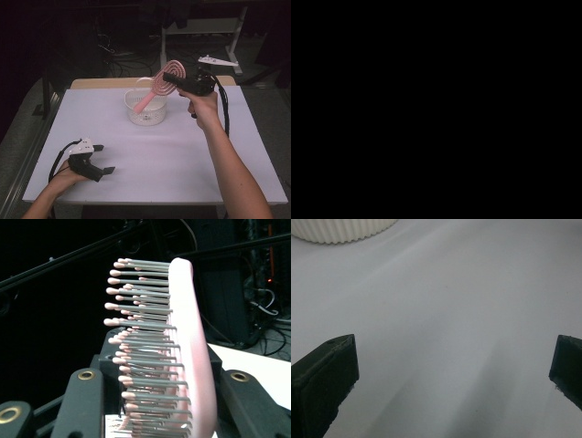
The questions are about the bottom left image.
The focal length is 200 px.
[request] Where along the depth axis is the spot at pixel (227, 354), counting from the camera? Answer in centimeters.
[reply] 48.1 centimeters.
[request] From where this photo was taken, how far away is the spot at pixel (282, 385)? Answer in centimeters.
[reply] 37.2 centimeters.
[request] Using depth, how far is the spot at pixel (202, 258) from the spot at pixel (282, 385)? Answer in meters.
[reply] 0.958 meters.
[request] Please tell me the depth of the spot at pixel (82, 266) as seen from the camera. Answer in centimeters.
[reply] 102.7 centimeters.
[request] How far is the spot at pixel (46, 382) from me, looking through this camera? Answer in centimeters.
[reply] 102.2 centimeters.
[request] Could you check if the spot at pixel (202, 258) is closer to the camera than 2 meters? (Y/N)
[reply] Y.
